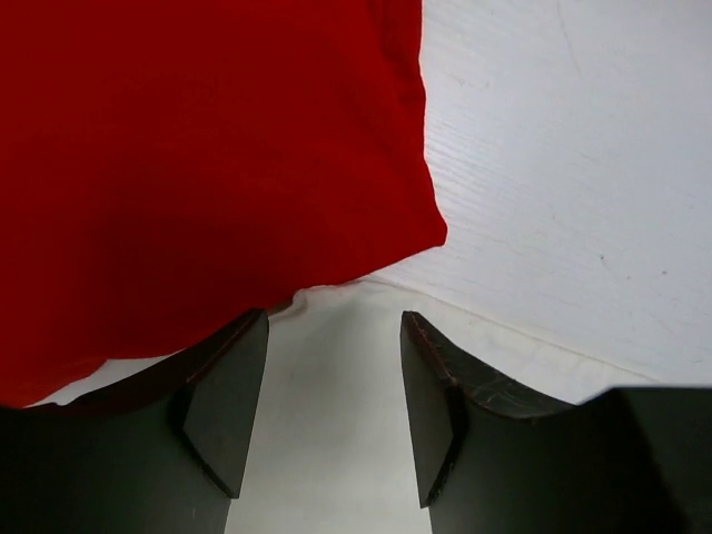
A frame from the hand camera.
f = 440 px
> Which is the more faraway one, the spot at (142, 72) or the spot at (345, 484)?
The spot at (345, 484).
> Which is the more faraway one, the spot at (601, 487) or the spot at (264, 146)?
The spot at (264, 146).
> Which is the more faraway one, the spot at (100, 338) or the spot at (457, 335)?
The spot at (457, 335).
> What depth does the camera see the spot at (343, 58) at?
14.1 cm.
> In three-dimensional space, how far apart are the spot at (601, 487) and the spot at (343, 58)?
13.8 cm.
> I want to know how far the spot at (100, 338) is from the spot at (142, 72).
8.4 cm.
